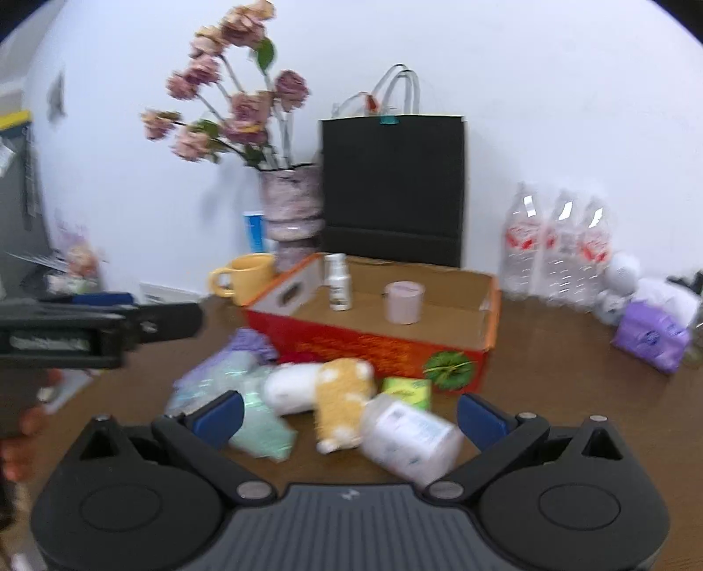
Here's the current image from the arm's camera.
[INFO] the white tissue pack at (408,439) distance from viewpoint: 24.7 centimetres
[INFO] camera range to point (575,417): 31.2 centimetres
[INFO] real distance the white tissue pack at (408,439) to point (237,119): 52.7 centimetres
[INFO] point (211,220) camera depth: 86.4 centimetres
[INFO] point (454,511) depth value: 4.9 centimetres
